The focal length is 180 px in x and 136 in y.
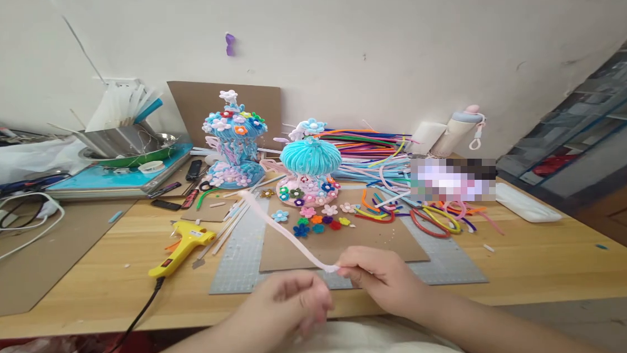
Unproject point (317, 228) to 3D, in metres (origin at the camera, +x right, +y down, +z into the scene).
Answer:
(0.007, 0.143, 0.375)

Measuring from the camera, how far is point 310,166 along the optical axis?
0.283 metres

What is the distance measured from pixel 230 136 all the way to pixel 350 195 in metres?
0.344

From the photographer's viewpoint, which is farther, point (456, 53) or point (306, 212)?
point (456, 53)

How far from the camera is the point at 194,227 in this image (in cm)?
35.7

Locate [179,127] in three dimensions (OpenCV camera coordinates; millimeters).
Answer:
(-428, -208, 538)

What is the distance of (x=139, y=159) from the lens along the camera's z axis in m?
0.426

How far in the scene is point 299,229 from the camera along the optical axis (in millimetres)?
368

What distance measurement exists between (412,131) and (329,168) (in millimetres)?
538

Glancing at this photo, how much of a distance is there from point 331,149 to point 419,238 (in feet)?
0.974

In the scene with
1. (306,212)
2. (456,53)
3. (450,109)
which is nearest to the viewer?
(306,212)

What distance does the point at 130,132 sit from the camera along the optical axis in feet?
1.451

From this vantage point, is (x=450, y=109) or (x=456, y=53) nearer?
(x=456, y=53)

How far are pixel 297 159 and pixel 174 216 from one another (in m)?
0.352

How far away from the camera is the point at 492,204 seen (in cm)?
47.0

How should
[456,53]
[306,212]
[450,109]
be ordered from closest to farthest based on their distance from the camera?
[306,212] → [456,53] → [450,109]

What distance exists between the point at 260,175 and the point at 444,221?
0.484 metres

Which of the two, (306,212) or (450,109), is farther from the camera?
(450,109)

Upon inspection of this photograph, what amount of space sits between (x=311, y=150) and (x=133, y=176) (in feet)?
1.644

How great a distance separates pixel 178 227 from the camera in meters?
0.353

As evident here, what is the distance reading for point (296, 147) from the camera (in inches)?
11.72

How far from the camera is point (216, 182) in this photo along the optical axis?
1.538 ft

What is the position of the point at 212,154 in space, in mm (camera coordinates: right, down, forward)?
(-326, -96, 552)
